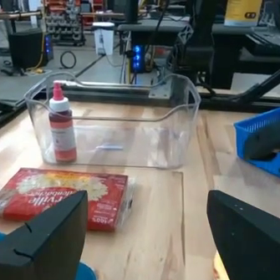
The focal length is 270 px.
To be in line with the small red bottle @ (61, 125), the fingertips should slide 101 millimeters left.
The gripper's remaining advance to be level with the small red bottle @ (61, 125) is 276 millimeters.
